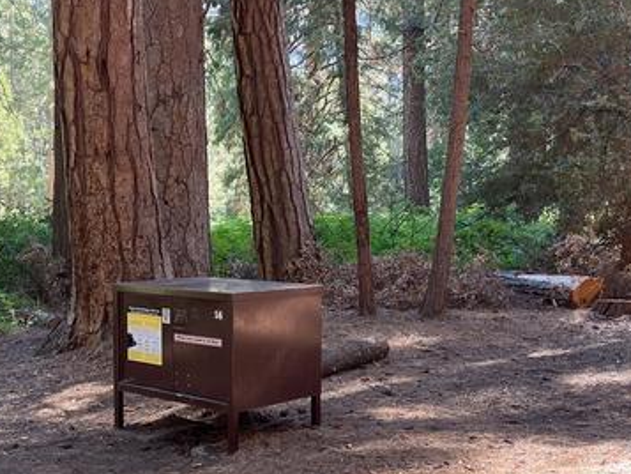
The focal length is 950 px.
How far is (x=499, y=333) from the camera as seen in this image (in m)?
10.1

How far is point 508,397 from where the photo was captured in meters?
7.49

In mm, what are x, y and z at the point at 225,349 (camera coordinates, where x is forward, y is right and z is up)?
(5622, -539, -672)

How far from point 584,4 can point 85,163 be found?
319 inches

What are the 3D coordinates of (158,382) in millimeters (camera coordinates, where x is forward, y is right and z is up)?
(6017, -1014, -943)

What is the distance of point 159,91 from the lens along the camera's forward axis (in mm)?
10417

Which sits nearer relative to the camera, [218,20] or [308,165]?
[218,20]

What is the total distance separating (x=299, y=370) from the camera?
240 inches

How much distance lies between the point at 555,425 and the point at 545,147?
8180 millimetres

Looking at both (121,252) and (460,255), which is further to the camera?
(460,255)

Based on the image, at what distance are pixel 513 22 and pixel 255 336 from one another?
9.87m

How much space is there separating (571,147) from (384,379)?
6.93 metres

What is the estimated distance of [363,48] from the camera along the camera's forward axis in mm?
30010

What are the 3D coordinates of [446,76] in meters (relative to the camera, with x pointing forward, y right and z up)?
(18.79, 2.47, 3.06)

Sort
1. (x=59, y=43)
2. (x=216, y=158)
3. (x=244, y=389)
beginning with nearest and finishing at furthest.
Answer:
1. (x=244, y=389)
2. (x=59, y=43)
3. (x=216, y=158)

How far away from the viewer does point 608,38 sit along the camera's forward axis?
1338 centimetres

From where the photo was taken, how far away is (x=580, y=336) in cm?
1022

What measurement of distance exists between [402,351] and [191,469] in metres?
3.81

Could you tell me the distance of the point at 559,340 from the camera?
9972 mm

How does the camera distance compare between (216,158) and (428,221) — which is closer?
(428,221)

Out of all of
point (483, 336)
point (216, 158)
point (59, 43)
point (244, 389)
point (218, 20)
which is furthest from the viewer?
point (216, 158)

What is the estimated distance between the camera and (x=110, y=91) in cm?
829

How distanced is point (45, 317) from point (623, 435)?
27.4 ft
